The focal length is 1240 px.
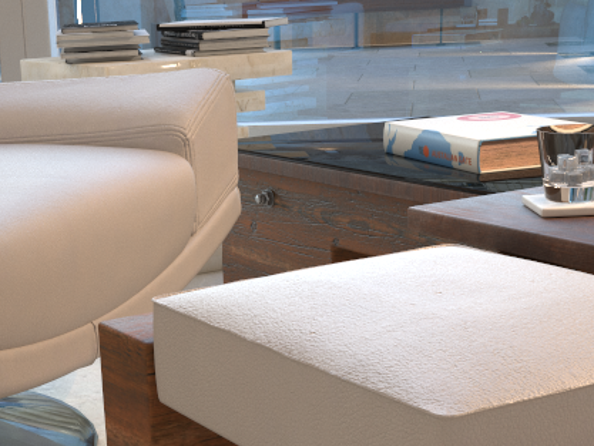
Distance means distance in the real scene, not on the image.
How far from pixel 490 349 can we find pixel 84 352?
85cm

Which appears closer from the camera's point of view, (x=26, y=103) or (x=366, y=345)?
(x=366, y=345)

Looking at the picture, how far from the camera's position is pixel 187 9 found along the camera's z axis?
399 centimetres

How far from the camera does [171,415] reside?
1.15 m

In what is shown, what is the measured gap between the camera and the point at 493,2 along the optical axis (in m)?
3.90

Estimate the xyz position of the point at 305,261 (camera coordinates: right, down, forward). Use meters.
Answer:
(0.02, 0.08, 2.43)

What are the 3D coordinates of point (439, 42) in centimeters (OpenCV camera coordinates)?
(42, -54, 394)

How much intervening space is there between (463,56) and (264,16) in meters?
0.62

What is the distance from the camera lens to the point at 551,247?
55.2 inches

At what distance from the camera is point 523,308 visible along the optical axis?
97 centimetres

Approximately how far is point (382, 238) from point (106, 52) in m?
0.97

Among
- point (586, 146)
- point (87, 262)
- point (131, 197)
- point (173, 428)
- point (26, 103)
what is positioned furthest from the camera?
point (26, 103)

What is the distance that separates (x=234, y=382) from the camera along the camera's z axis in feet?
3.28

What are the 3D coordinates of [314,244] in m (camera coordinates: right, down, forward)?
(0.03, 0.04, 2.40)

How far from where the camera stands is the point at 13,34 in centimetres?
400

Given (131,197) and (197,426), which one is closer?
(197,426)

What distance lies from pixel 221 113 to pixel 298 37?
2.03 meters

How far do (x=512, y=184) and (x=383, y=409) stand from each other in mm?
1205

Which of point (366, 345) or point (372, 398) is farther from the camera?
point (366, 345)

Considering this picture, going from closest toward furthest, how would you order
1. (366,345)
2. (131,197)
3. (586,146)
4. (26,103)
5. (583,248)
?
(366,345), (583,248), (586,146), (131,197), (26,103)

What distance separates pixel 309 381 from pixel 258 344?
0.23ft

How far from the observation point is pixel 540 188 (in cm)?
170

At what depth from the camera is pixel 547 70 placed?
393 centimetres
